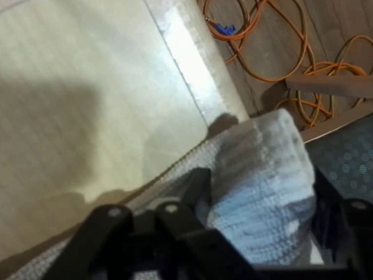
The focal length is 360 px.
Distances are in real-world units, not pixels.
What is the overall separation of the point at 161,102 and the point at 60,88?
4.2cm

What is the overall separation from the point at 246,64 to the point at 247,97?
0.091 metres

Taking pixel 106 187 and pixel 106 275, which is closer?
pixel 106 275

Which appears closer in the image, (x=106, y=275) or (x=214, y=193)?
(x=106, y=275)

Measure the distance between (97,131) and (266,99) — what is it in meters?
0.923

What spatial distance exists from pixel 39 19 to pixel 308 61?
101.4cm

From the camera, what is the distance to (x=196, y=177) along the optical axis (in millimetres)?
153

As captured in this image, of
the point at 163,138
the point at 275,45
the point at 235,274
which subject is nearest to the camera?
the point at 235,274

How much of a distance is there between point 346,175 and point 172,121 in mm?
501

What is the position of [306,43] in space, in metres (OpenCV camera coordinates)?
(0.345, -0.275, 1.031)

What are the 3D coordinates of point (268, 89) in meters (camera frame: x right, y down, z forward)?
(0.236, -0.142, 1.024)

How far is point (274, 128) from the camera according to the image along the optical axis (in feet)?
0.503

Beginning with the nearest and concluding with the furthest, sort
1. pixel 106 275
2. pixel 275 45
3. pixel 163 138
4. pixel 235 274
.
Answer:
1. pixel 235 274
2. pixel 106 275
3. pixel 163 138
4. pixel 275 45

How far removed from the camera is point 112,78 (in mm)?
150

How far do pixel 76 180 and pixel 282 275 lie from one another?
9.5 cm

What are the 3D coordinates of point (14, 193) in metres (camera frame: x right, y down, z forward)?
(-0.070, 0.022, 0.144)

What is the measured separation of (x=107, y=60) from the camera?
5.84 inches

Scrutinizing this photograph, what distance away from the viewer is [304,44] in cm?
103.0

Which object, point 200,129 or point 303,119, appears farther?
point 303,119

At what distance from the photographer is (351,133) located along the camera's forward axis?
0.599m

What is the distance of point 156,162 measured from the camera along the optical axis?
0.528 feet

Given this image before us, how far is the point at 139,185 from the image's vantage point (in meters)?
0.160

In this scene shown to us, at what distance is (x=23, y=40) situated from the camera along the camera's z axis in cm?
13.7
